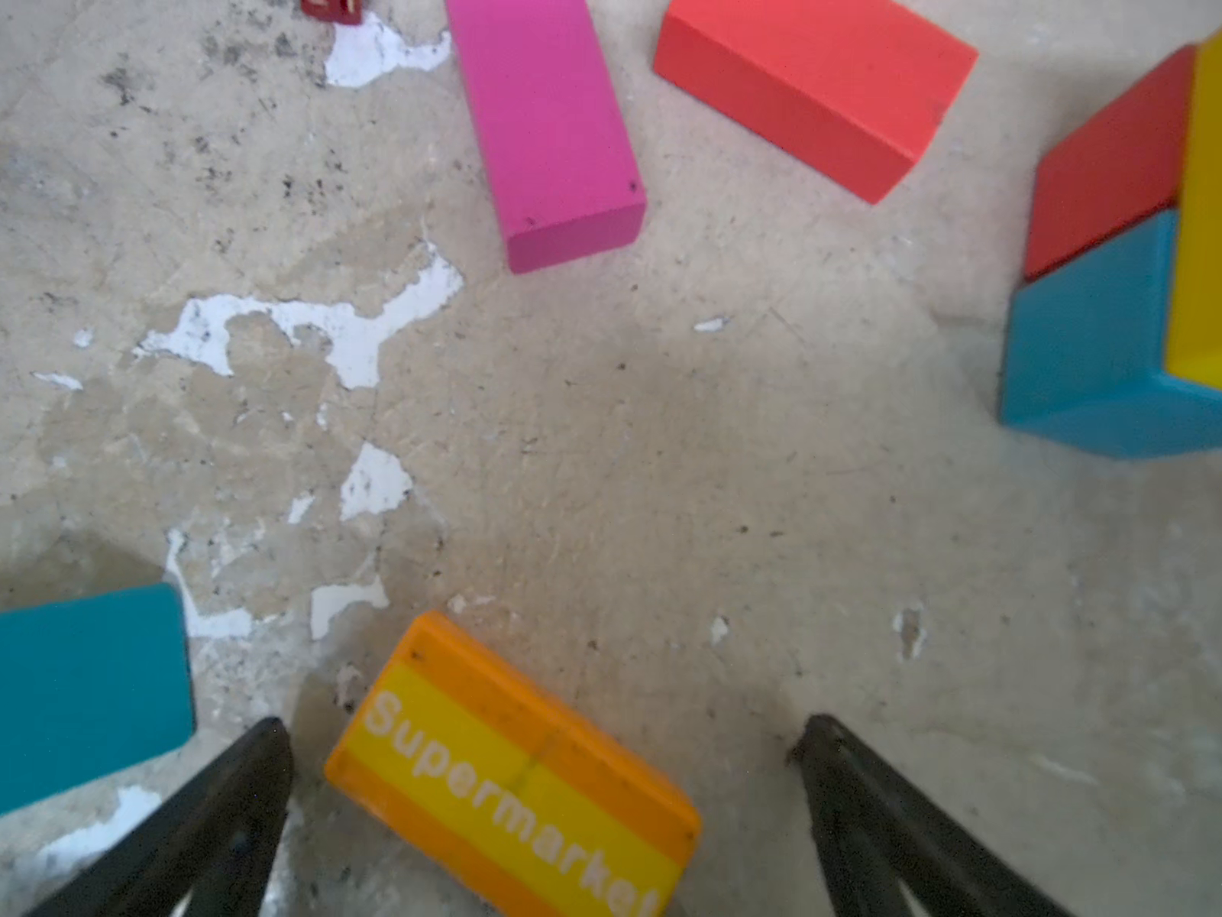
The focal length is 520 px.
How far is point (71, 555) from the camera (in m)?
0.104
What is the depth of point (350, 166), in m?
0.118
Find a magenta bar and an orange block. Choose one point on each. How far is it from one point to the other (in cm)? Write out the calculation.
Magenta bar: at (570, 196), depth ~ 10.1 cm
Orange block: at (498, 781), depth ~ 8.4 cm
Offset across the image ~ 9.8 cm
Depth offset = 10.1 - 8.4 = 1.7 cm
Total distance = sqrt(offset across the image**2 + depth offset**2) = sqrt(9.8**2 + 1.7**2) = 9.9 cm
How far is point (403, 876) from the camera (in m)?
0.096
